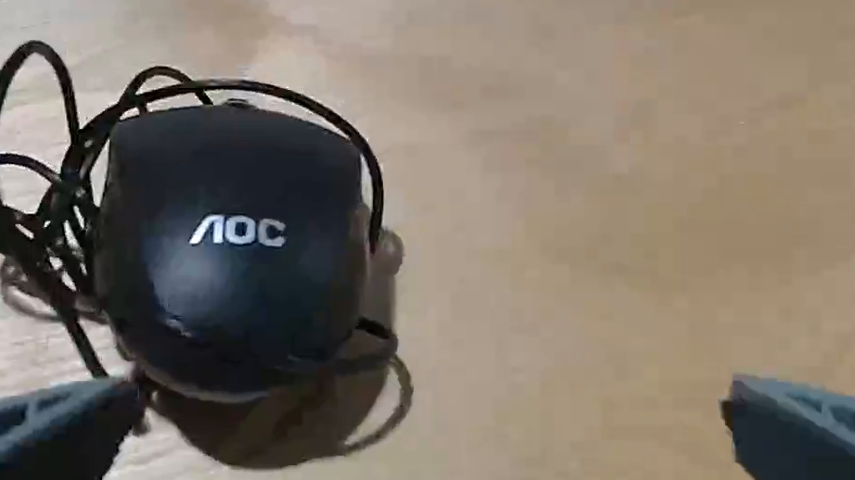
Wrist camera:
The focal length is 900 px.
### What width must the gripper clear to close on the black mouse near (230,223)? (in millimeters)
52 millimeters

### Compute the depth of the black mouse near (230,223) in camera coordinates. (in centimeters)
16.2 centimeters

